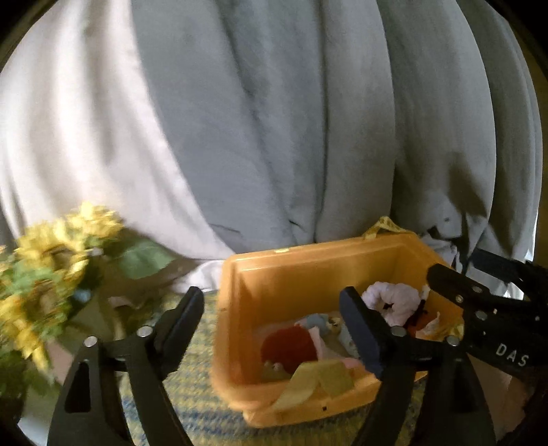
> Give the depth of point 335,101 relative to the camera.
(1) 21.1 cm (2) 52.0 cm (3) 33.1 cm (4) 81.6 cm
1
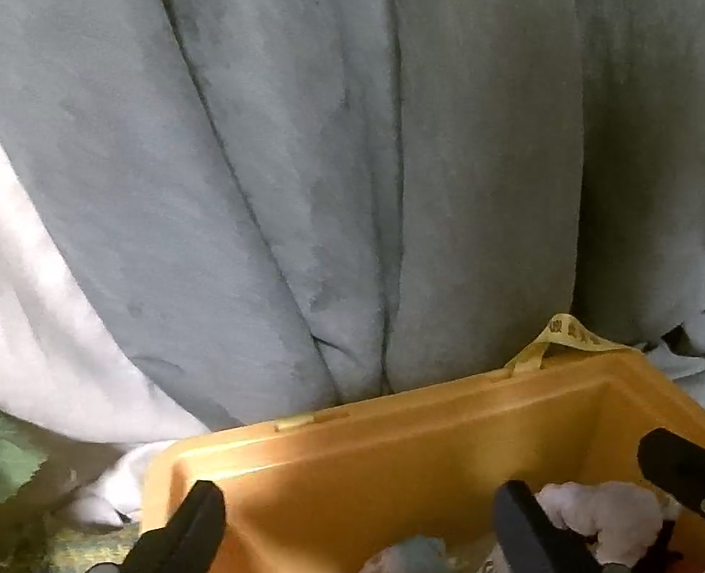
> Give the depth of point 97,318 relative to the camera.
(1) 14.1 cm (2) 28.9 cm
2
